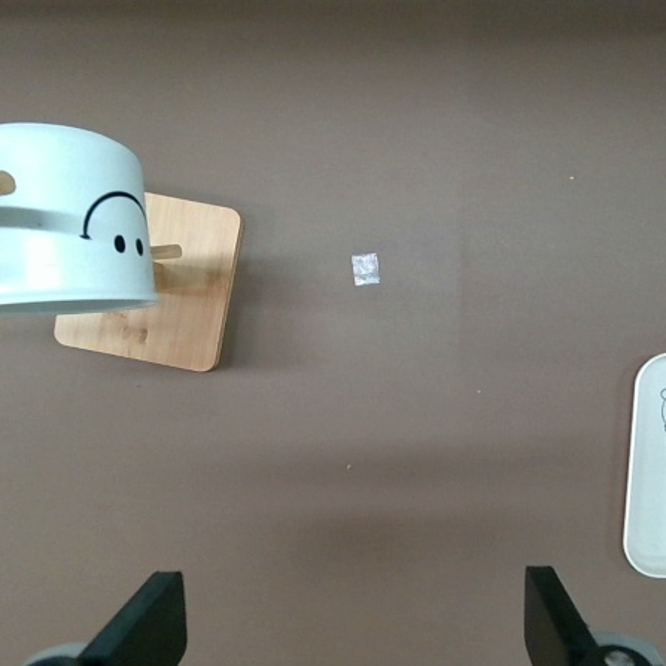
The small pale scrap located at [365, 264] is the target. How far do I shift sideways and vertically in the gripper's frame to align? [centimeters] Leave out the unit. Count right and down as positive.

-1.9, -12.3

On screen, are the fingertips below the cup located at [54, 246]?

yes

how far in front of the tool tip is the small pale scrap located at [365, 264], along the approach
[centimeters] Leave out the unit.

40.6

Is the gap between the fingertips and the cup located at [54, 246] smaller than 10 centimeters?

no

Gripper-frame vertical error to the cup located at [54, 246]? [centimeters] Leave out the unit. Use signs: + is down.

-10.9

